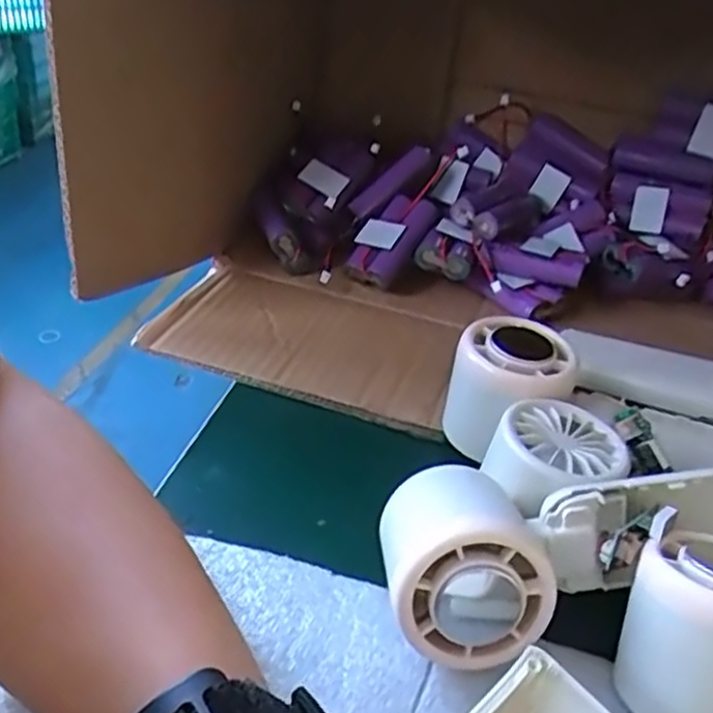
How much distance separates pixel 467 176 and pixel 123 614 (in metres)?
0.41

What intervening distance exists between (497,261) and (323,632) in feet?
0.91

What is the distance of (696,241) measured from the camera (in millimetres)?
502

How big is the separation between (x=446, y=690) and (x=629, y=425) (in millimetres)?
133

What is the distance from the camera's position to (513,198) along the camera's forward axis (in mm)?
493

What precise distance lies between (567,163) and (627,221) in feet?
0.20

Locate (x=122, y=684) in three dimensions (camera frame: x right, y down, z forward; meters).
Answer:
(-0.062, 0.087, 0.199)

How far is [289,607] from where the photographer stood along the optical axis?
28.2 centimetres

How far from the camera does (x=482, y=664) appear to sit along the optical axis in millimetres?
259

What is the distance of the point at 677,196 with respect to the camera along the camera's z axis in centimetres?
49.0

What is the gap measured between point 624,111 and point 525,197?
0.08 meters

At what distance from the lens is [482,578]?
269 millimetres

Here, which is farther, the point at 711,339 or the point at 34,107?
the point at 34,107

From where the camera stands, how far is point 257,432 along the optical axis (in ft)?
1.26

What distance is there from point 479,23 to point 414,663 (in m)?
0.36

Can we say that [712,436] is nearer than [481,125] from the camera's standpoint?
Yes

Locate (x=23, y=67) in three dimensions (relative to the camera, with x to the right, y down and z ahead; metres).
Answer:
(-1.000, -0.866, 2.247)

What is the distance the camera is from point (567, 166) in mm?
503

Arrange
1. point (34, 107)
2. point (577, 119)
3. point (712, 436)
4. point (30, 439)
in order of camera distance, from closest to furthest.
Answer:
point (30, 439), point (712, 436), point (577, 119), point (34, 107)

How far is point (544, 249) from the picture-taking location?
1.548 feet

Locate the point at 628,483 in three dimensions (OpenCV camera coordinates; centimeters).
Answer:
(10.1, 4.7, 27.8)

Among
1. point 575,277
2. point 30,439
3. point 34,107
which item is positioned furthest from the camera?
point 34,107

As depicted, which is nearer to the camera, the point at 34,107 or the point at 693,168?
the point at 693,168
